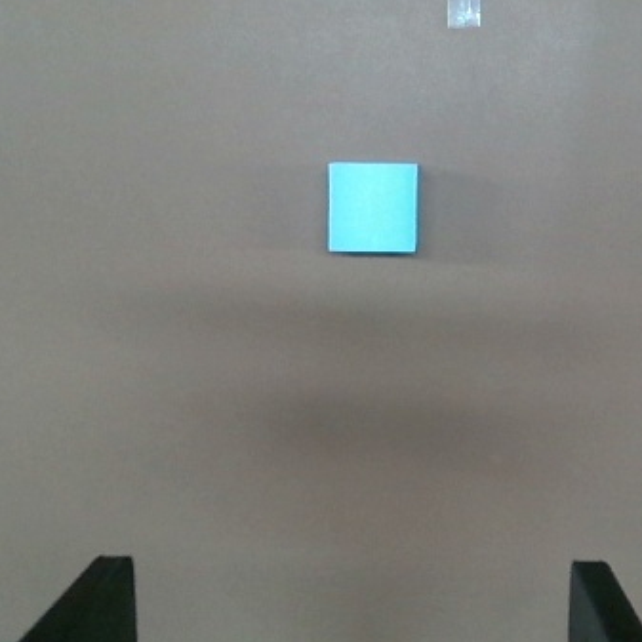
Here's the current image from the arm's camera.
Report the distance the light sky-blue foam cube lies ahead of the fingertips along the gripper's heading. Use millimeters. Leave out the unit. 351
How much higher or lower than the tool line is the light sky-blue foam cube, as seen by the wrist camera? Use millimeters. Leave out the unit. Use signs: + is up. 99
